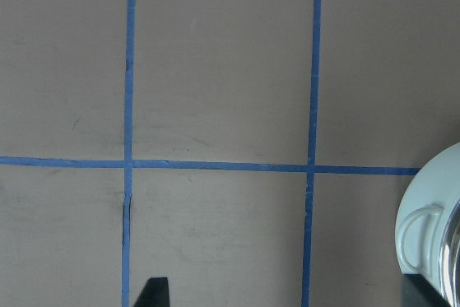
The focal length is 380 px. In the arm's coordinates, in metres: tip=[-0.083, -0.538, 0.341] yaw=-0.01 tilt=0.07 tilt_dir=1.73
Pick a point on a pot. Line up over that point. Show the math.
Pot: at (431, 220)
Going straight down, the gripper lands at: (265, 182)
Offset right in the image: about 0.166 m
Offset up in the image: about -0.026 m
Image right, in the arm's axes = (cos(yaw), sin(yaw)) = (cos(-0.01), sin(-0.01)) = (1.000, -0.010)
Image up, in the arm's axes = (-sin(yaw), cos(yaw)) = (0.010, 1.000)
Move = offset right * image right + offset up * image up = 0.166 * (1.000, -0.010) + (-0.026) * (0.010, 1.000) = (0.166, -0.028) m
Goal = tip + move = (-0.083, -0.538) + (0.166, -0.028) = (0.083, -0.566) m
Distance to move = sqrt(0.166^2 + (-0.028)^2) = 0.168 m
Lined up before moving (within 0.02 m)? 0.168 >= 0.02, so no
